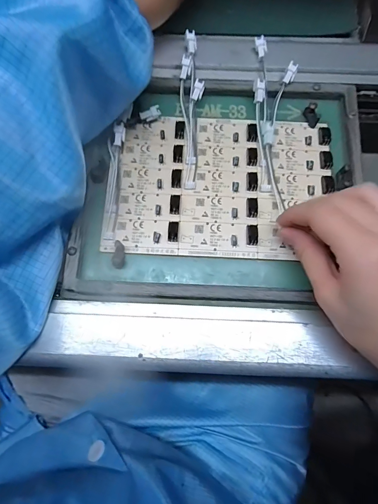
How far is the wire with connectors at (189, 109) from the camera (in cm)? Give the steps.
Edges: (194, 33), (185, 188)
Actual size ~ 13.8 cm
Size in pixels = sqrt((194 - 185)**2 + (188 - 33)**2) = 155 px
Focal length ~ 310 px
Distance from the camera = focal length * actual size / size in pixels = 310 * 13.8 / 155 = 27.6 cm
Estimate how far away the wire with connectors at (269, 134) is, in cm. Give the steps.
Edges: (265, 39), (262, 190)
Actual size ~ 13.4 cm
Size in pixels = sqrt((265 - 262)**2 + (190 - 39)**2) = 151 px
Distance from the camera = focal length * actual size / size in pixels = 310 * 13.4 / 151 = 27.5 cm
